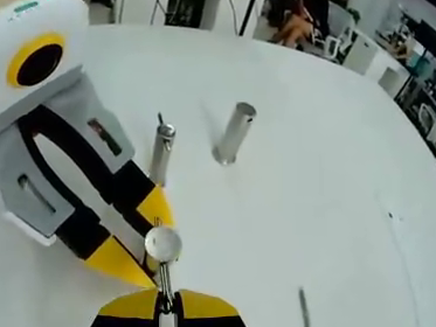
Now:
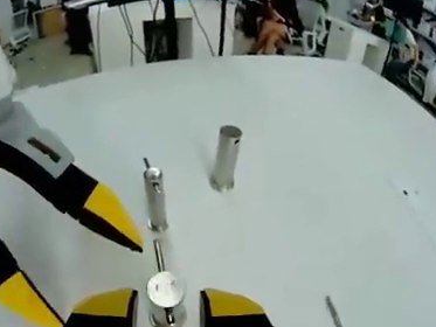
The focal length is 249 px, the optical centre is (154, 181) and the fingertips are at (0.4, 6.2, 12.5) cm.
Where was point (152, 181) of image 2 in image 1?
[164, 137]
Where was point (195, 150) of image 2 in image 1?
[203, 116]
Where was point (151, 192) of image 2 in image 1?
[160, 148]
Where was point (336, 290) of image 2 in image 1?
[309, 285]
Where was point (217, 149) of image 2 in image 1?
[228, 122]
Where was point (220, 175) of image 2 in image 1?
[224, 148]
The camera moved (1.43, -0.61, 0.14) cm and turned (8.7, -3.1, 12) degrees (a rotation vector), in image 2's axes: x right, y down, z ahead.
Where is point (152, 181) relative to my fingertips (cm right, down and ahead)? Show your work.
In image 1: (164, 137)
Lens distortion: small
Without the rotation = (164, 137) rotated by (-8.7, 3.1, -12) degrees = (172, 172)
Disparity in x = 172 - 152 = 20 px
Pixels from centre = 172 - 154 = 18 px
Depth = (focal length · move right - pixels from centre · move ahead) / disparity = (249 · 1.43 - 18 · 0.14) / 20 = (356.07 - 2.52) / 20 = 353.55 / 20 = 17.7 cm
Right of the camera = (x - centre x) · depth / focal length = (152 - 154) · 17.7 / 249 = -0.1 cm
Down from the camera = (y - centre y) · depth / focal length = (181 - 181) · 17.7 / 249 = 0.0 cm
From the fingertips = (right, down, depth) - fingertips = (-0.1, 0.0, 17.7) - (0.4, 6.2, 12.5) = (-0.5, -6.2, 5.2) cm
Would closing now pinch that exact spot? no
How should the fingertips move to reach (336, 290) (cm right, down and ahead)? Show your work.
In image 1: (309, 285)
Lens distortion: too large to triangulate
Depth by eye ≈ 15.2 cm
Right of the camera ≈ 15.2 cm
Down from the camera ≈ 9.1 cm
From the fingertips = (right, down, depth) - fingertips = (15.2, 9.1, 15.2) - (0.4, 6.2, 12.5) = (14.8, 2.9, 2.7) cm
Would closing now pinch that exact spot? no
